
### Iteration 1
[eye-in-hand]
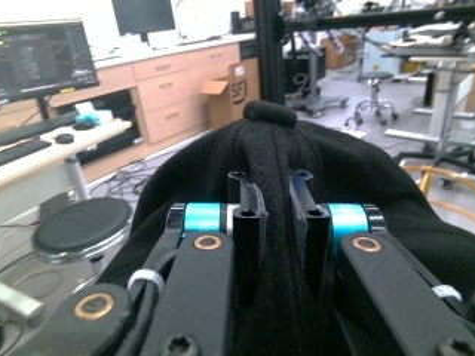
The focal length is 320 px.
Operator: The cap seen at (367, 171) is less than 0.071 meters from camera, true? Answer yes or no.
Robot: no
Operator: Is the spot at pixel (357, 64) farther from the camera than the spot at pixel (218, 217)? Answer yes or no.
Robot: yes
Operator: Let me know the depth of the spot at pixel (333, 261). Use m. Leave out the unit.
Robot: 0.08

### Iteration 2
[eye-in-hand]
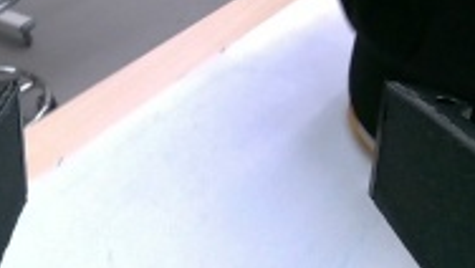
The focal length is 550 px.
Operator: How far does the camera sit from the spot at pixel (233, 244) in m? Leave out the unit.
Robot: 0.36
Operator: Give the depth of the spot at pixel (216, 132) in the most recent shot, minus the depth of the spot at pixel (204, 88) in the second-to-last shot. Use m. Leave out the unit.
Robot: -2.59
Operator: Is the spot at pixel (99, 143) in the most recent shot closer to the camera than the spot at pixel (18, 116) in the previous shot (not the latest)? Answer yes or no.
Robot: yes
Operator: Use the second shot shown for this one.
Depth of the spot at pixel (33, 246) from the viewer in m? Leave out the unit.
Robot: 0.34
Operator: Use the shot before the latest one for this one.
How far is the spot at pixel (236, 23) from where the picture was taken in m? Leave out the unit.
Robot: 3.65
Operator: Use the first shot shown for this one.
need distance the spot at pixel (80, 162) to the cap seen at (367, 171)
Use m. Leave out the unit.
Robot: 2.56
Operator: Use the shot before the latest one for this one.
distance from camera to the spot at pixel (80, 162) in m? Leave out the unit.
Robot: 2.40
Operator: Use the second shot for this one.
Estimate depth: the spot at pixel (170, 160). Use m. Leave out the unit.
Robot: 0.41
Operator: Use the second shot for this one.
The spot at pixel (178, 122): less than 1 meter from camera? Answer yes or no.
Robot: yes
